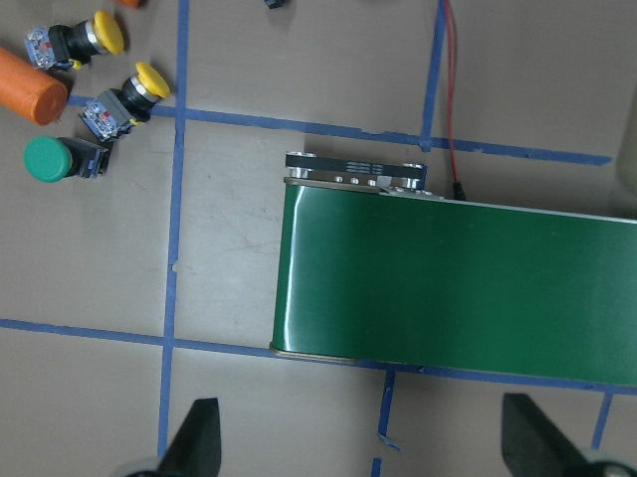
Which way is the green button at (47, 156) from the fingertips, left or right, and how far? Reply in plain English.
Measured left/right from the fingertips, the green button at (47, 156) sits 24.0 cm to the left.

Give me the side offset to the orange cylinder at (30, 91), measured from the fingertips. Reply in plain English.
The left-right offset of the orange cylinder at (30, 91) with respect to the end effector is 26.8 cm to the left.

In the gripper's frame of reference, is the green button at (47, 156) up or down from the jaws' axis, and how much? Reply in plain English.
The end-effector-frame vertical offset from the gripper line to the green button at (47, 156) comes out to 10.1 cm up.

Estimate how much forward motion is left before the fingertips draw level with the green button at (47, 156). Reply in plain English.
In the gripper's forward direction, the gap from the tips to the green button at (47, 156) measures 23.1 cm.

